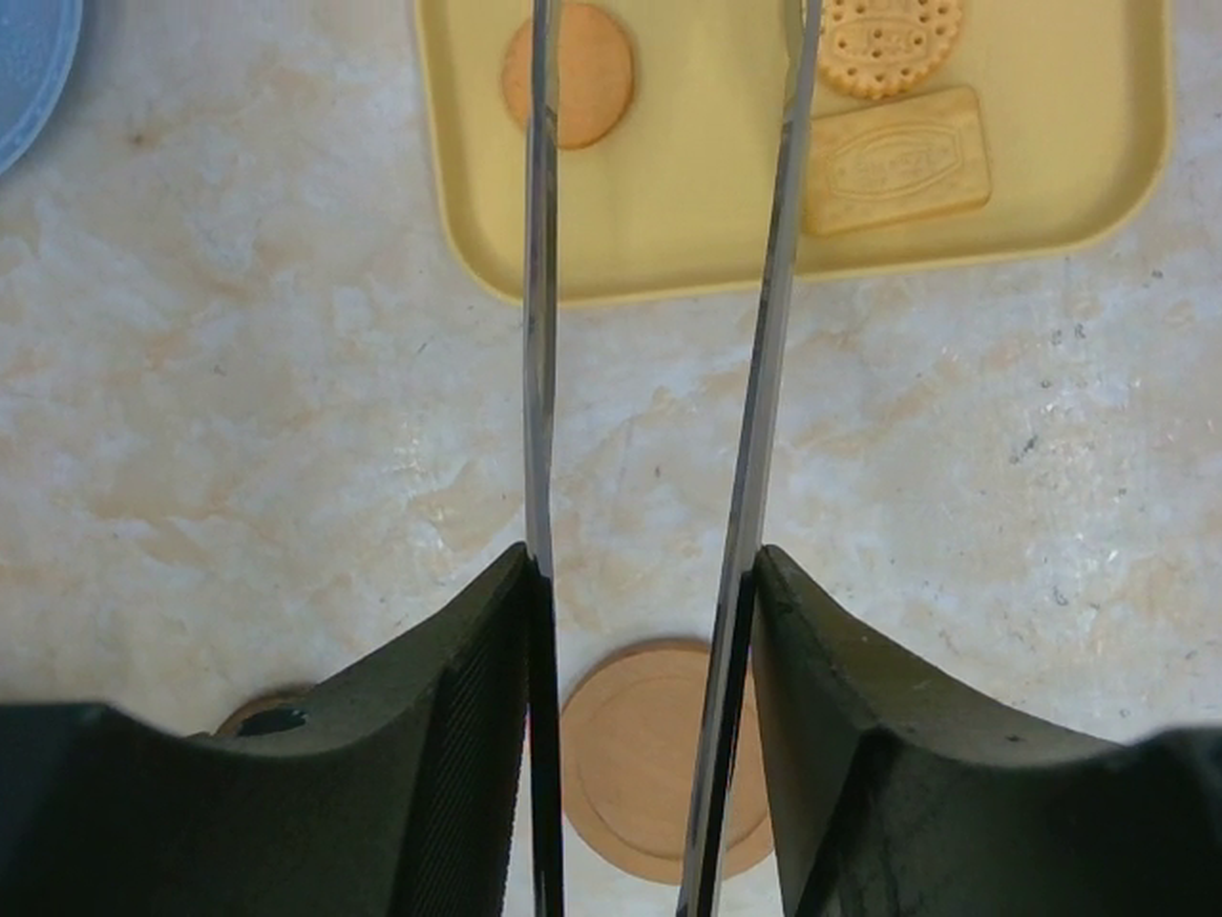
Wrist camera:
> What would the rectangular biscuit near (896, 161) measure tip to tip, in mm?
Around 53 millimetres long.
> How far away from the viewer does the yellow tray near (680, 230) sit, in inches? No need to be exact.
It's roughly 11 inches from the lens.
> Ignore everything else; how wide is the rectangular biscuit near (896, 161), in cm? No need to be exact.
Approximately 4 centimetres.
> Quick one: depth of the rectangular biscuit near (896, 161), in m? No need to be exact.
Maybe 0.25 metres.
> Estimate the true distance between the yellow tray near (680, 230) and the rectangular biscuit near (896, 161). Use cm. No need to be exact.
About 7 centimetres.
